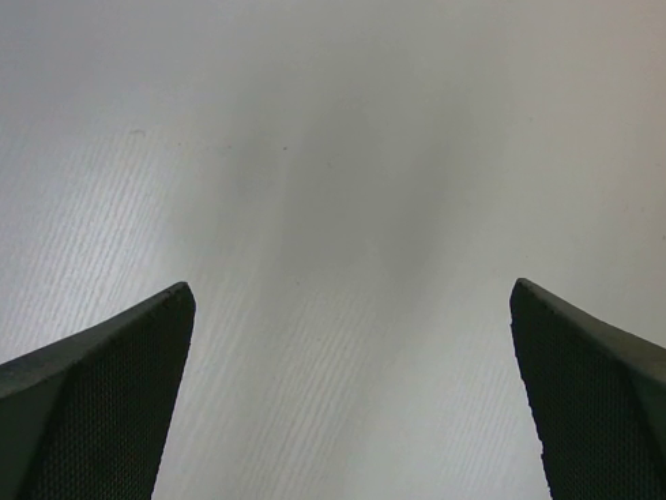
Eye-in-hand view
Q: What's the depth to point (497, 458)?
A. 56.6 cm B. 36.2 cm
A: B
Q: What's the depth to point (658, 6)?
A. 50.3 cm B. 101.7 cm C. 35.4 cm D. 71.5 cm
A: C
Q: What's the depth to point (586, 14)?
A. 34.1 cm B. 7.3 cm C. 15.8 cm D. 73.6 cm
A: A
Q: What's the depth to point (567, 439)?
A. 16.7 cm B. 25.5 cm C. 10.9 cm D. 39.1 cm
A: C
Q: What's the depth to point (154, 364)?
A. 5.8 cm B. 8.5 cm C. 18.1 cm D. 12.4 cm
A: D
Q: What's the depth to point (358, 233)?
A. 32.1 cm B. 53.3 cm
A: A
